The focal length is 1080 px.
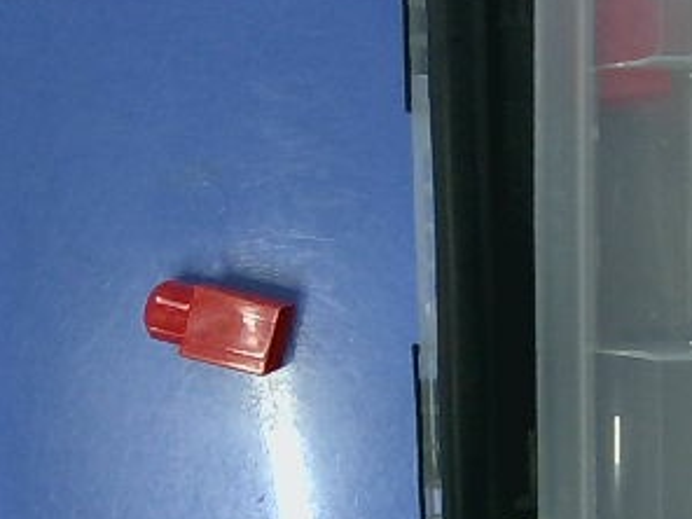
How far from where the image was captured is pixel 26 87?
19.31 inches

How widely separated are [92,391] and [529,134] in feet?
0.87

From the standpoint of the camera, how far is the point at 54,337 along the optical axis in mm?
490

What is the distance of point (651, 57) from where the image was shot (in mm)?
307

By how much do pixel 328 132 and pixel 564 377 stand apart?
0.21 m

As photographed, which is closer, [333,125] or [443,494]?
[443,494]

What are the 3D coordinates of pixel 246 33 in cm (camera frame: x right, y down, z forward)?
(-4.1, -9.5, 47.7)

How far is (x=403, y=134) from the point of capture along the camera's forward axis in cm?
46.9

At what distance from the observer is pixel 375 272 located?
18.57 inches

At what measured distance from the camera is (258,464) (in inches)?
18.87

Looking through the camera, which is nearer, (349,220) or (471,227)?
(471,227)

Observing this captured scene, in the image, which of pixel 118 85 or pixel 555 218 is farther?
pixel 118 85

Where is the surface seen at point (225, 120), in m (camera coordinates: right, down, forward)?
(-0.050, -0.059, 0.479)

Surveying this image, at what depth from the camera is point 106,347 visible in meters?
0.49

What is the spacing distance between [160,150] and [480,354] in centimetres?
23.1

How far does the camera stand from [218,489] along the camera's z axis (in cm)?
48.2

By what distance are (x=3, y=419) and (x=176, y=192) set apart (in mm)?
125

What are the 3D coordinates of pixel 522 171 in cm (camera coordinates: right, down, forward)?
(4.9, -2.4, 30.0)

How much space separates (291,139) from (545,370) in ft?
0.69

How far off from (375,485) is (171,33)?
8.36 inches

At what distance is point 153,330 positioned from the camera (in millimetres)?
468
